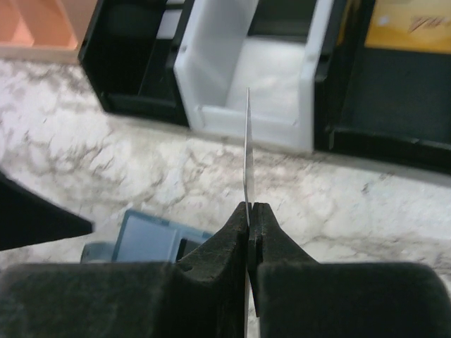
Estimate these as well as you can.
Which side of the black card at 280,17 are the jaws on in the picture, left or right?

left

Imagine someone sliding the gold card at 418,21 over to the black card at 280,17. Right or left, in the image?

left

